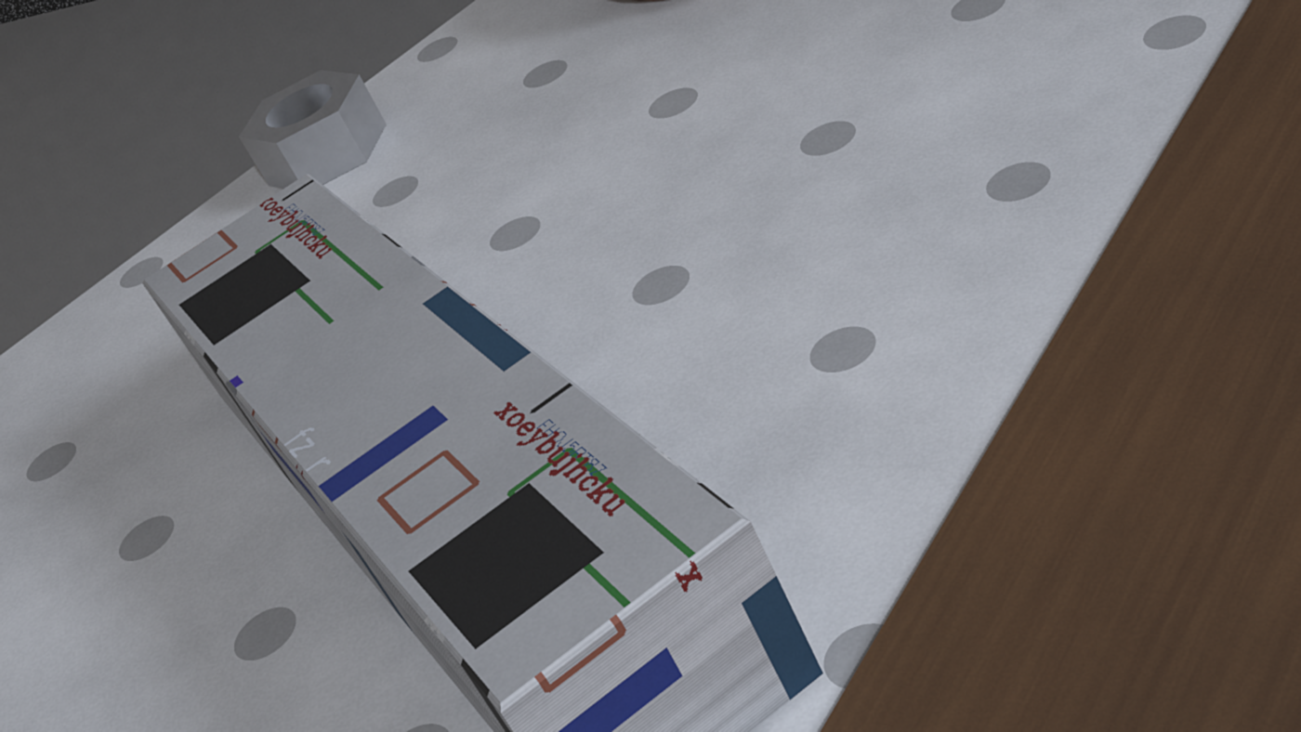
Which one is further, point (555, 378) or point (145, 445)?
point (145, 445)

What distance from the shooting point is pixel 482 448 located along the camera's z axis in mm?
283

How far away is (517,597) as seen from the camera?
9.90 inches

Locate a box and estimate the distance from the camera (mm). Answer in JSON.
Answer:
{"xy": [484, 485], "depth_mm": 275}

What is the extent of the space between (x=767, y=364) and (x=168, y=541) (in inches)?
5.26

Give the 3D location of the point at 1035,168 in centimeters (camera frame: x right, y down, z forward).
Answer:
(7.8, -4.0, 34.9)

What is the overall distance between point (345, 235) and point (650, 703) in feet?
0.49

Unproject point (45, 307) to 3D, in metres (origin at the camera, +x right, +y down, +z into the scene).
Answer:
(-0.883, -0.086, 2.510)

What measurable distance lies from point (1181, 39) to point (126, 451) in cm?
25.3

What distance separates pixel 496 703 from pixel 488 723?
0.05 meters

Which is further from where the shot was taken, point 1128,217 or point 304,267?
point 304,267

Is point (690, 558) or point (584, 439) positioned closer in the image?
point (690, 558)

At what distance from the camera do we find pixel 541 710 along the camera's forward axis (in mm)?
239

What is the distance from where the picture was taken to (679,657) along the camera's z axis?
0.817 feet

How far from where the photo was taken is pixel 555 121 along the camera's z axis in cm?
44.5

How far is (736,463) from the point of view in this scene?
0.31 meters

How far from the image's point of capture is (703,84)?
0.43 metres

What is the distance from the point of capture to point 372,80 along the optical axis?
1.671 ft
